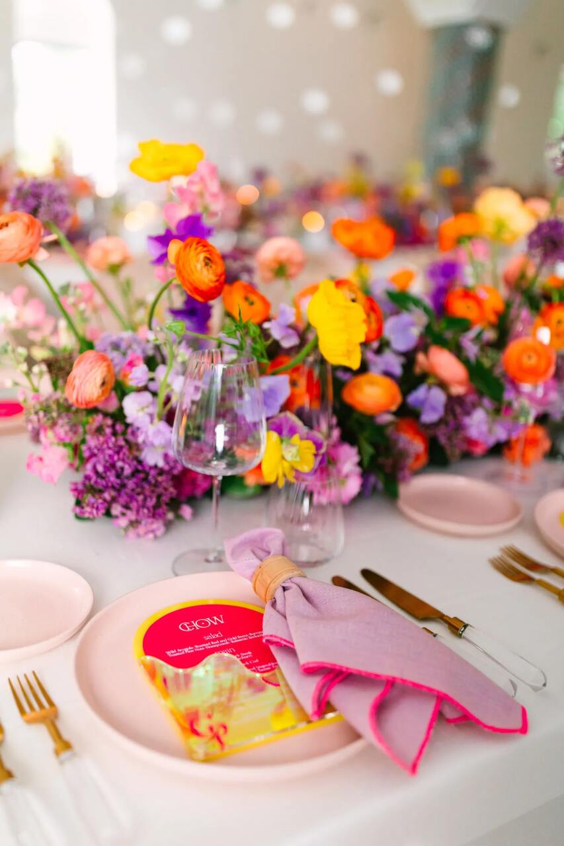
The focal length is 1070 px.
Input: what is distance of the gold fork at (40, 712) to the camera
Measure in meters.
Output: 0.797m
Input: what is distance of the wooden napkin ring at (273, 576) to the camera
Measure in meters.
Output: 0.912m
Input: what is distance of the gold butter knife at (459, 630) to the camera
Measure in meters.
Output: 0.927m
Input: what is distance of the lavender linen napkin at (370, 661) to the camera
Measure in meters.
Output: 0.797m
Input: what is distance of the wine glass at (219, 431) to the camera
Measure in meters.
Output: 0.935m
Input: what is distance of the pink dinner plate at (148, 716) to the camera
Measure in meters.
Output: 0.802m
